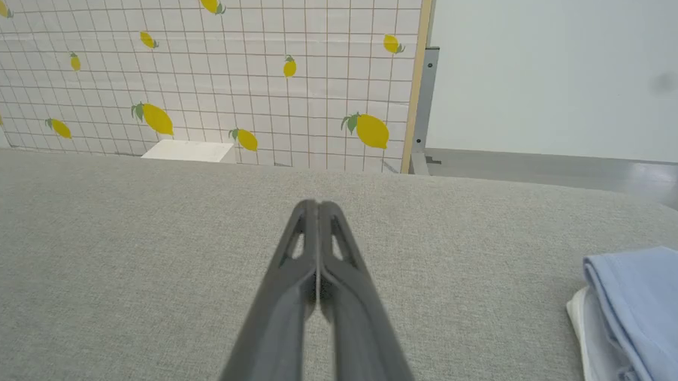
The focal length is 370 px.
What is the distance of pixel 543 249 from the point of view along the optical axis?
342 millimetres

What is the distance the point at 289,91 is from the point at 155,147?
41.7 cm

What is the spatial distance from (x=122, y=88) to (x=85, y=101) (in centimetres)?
14.3

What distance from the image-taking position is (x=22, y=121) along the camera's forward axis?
3.450ft

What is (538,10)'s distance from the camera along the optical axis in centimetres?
90.7

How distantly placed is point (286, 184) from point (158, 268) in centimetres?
16.9

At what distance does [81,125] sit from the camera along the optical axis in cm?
103.4

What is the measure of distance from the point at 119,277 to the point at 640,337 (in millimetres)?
352

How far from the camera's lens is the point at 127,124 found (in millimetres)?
1014

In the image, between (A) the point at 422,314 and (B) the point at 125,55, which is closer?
(A) the point at 422,314

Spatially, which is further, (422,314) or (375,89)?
(375,89)

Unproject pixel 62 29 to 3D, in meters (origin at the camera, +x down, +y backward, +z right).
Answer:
(-0.418, -0.875, -0.716)

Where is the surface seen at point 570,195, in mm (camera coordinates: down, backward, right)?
(5, -438, 259)

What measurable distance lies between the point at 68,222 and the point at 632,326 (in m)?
0.455

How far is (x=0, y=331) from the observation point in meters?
0.240

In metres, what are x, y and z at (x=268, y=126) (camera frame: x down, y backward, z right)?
(-0.168, -0.964, -0.184)

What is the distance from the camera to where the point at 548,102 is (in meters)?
1.026

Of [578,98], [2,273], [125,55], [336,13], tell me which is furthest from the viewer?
[578,98]

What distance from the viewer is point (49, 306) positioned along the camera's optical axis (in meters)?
0.260

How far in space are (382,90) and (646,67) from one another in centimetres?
66.1

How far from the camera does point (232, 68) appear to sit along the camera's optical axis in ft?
2.914

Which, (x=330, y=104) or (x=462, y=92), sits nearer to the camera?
(x=330, y=104)

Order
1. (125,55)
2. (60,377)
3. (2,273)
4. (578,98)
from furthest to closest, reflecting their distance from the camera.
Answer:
(578,98) → (125,55) → (2,273) → (60,377)
